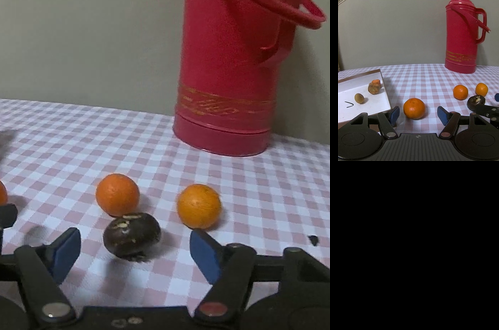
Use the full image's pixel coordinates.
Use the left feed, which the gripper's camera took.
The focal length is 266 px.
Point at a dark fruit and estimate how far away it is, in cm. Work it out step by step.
Location: (132, 237)
Edges: (105, 247), (157, 221)
Span in the image = √((157 - 105)² + (247 - 221)²) = 58 px
Physical span ≈ 4.1 cm
Depth = focal length · physical span / span in the image = 266 · 4.1 / 58 = 18.8 cm
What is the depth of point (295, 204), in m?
0.25
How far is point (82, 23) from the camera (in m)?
0.46
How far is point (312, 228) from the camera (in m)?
0.21
